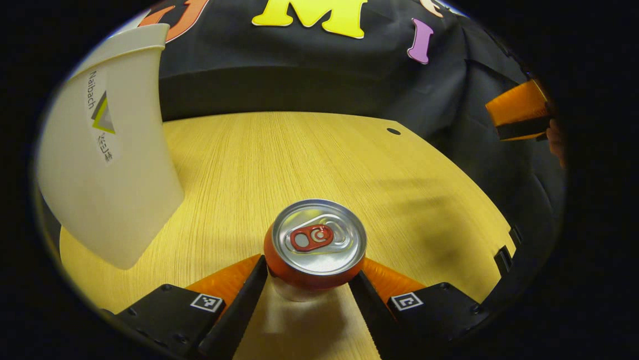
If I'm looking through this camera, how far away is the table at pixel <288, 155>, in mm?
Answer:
326 millimetres
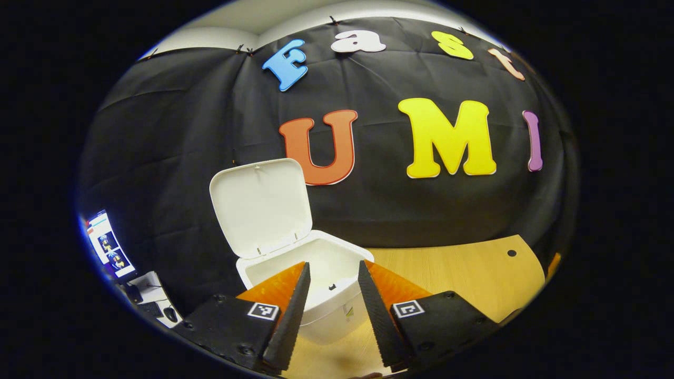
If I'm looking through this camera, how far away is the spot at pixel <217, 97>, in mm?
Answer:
545 millimetres
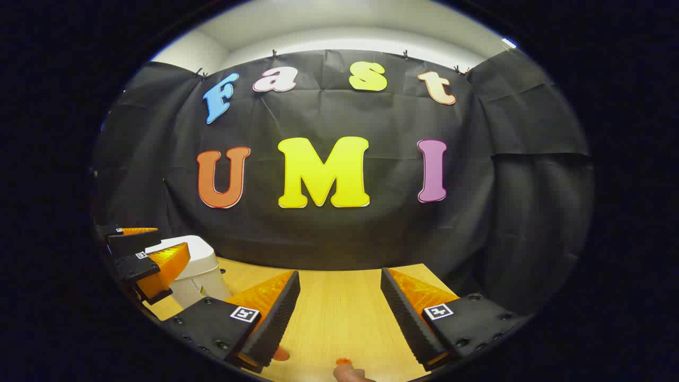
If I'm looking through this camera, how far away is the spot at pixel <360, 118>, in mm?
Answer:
652 millimetres
